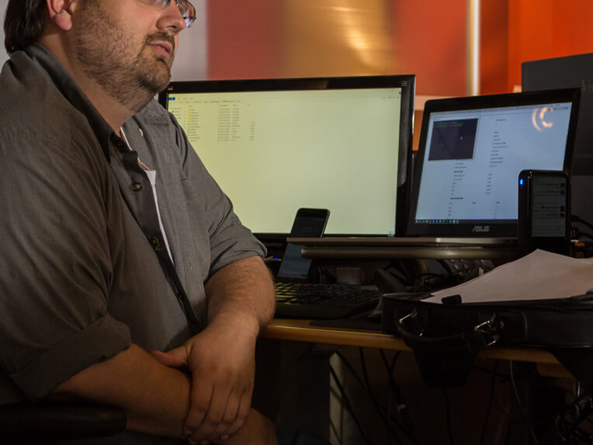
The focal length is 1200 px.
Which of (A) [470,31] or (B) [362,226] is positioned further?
(A) [470,31]

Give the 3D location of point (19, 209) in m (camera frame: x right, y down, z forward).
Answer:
(-0.33, -0.01, 1.47)

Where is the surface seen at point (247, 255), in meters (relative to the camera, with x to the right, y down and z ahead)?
(-0.08, 0.06, 2.04)

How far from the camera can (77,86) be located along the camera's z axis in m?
1.71

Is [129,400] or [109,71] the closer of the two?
[129,400]

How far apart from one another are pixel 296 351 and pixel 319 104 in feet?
2.04

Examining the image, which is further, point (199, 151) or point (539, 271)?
point (199, 151)

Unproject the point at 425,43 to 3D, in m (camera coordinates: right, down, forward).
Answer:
(0.39, -0.54, 3.63)

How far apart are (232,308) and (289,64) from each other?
1.75 metres

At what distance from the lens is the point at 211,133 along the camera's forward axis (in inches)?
114

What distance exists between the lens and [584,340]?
1405 millimetres

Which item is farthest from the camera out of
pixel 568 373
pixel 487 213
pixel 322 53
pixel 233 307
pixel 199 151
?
pixel 322 53

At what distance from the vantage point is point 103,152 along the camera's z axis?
1.67 meters

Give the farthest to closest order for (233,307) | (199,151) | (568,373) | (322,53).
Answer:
(322,53) > (199,151) > (233,307) > (568,373)

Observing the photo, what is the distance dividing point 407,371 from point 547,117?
86 cm

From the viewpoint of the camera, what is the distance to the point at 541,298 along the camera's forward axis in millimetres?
1474

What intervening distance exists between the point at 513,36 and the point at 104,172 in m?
3.13

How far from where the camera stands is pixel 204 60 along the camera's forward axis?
333 cm

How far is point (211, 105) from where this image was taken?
9.56 ft

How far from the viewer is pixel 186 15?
1939 millimetres

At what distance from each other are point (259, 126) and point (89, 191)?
134 cm

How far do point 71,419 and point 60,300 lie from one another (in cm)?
16

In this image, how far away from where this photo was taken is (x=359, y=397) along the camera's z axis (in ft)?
9.63
